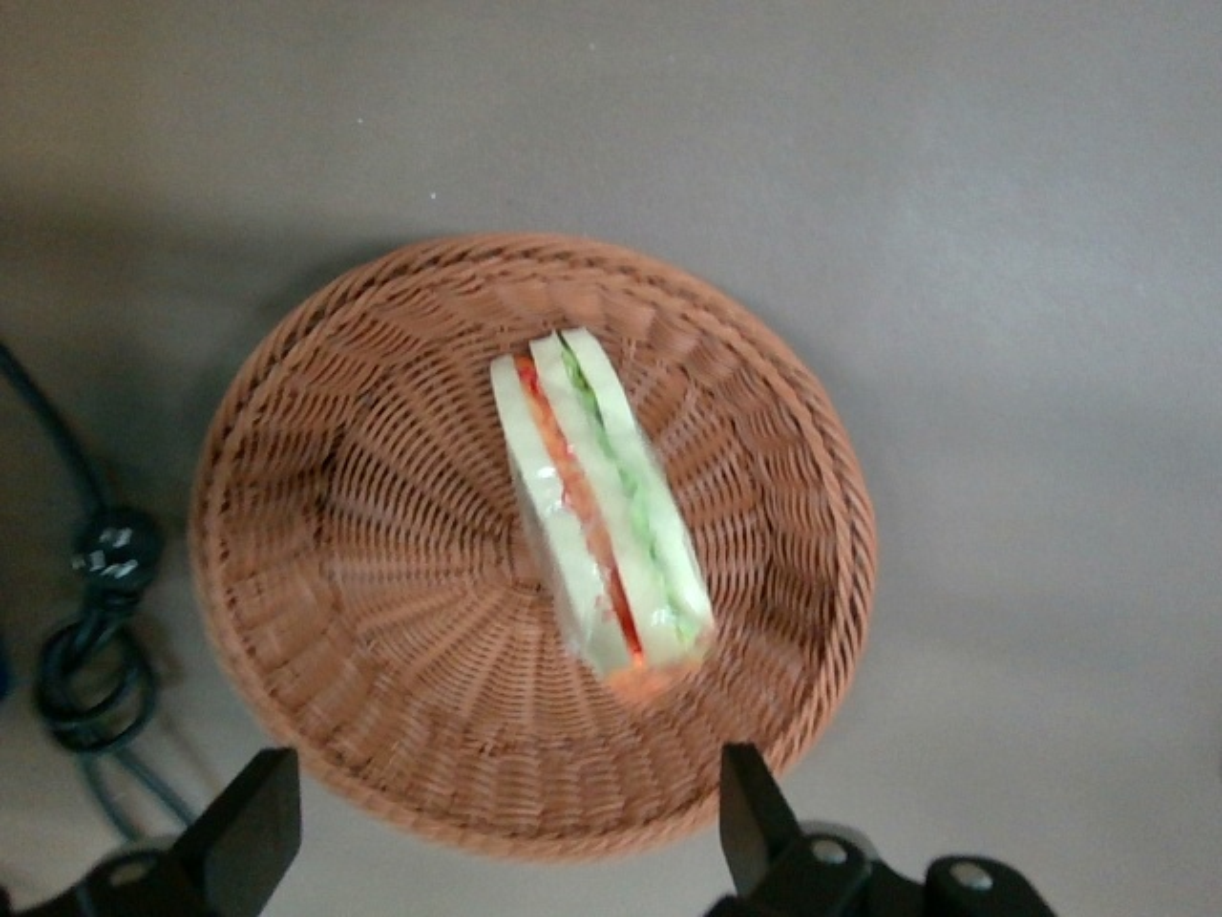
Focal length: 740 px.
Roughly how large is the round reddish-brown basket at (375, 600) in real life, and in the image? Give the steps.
True size ≈ 29.4 cm
Edge pixels: (191, 547), (873, 547)
Size in pixels = 873 - 191 = 682 px
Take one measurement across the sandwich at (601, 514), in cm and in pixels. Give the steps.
True size ≈ 14.4 cm
Edge pixels: (542, 339), (656, 674)
Size in pixels = sqrt((656 - 542)^2 + (674 - 339)^2) = 354 px
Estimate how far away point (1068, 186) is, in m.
0.316
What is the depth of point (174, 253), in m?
0.335
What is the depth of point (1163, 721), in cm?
39.0
